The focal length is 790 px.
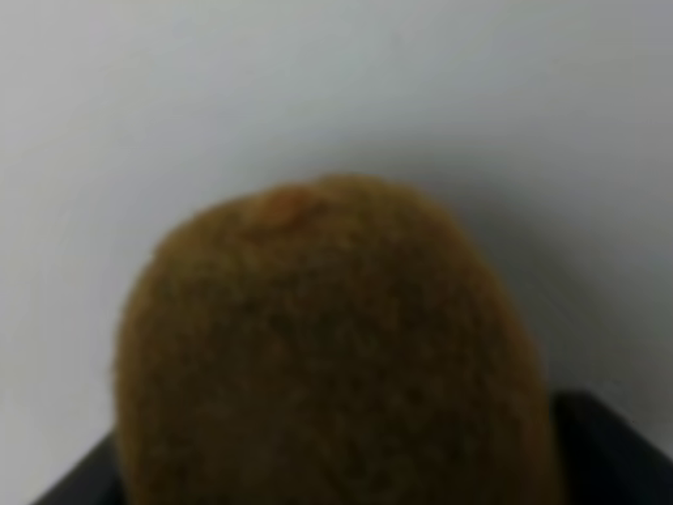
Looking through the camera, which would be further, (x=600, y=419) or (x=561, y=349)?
(x=561, y=349)

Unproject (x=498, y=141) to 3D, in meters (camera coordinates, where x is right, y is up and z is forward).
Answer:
(0.024, 0.017, 0.119)

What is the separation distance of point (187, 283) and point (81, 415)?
68 millimetres

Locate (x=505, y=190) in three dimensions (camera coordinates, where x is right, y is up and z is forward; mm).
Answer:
(26, 9, 121)

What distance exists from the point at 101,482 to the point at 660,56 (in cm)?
9.2

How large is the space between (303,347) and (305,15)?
0.051 metres

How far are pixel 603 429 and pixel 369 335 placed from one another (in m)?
0.037

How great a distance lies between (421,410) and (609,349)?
2.15 inches

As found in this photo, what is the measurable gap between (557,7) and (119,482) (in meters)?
0.084

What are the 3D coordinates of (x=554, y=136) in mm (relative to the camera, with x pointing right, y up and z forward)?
(32, 17, 118)

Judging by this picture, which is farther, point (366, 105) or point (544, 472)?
point (366, 105)

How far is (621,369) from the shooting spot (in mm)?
129

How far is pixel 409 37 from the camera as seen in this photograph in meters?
0.113

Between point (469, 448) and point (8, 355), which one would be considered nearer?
point (469, 448)

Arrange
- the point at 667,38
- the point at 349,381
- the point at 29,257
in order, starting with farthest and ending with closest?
the point at 29,257, the point at 667,38, the point at 349,381

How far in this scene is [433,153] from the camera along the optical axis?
0.120 m

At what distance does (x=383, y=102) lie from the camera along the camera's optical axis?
0.118m

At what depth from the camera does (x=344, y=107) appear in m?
0.118

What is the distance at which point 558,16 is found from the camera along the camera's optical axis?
0.110 m

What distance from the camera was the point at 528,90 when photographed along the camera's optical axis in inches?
4.56

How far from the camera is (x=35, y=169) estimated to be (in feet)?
0.420

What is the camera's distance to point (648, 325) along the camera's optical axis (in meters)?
0.125

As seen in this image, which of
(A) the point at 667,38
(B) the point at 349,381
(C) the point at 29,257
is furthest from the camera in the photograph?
(C) the point at 29,257
